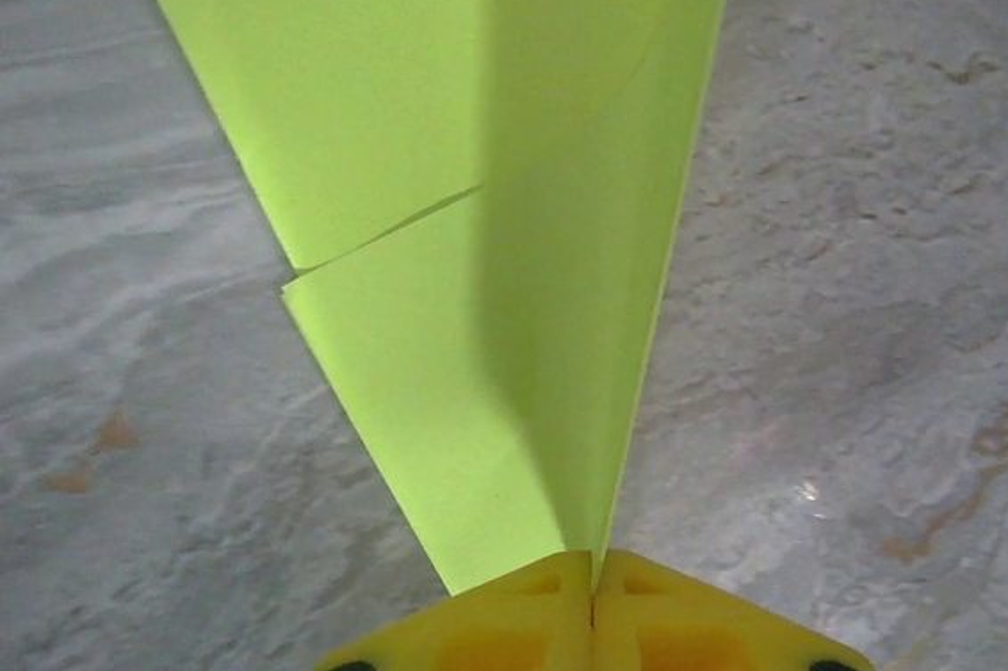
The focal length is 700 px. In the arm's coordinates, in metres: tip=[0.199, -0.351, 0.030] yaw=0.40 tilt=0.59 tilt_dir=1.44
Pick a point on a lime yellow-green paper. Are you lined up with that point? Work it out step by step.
Lime yellow-green paper: at (453, 88)
Spot straight below the gripper: (560, 566)
Gap right in the image ≈ -0.017 m
Gap up in the image ≈ 0.070 m
Image right, in the arm's axes = (cos(yaw), sin(yaw)) = (cos(0.40), sin(0.40)) = (0.921, 0.389)
Image up, in the arm's axes = (-sin(yaw), cos(yaw)) = (-0.389, 0.921)
Move = gap right × image right + gap up × image up = -0.017 × (0.921, 0.389) + 0.070 × (-0.389, 0.921) = (-0.043, 0.058) m
Target = tip + move = (0.199, -0.351) + (-0.043, 0.058) = (0.156, -0.293) m
Length of the move = √((-0.043)² + 0.058²) = 0.072 m
Lined up (within 0.02 m)? 0.072 ≥ 0.02, so no
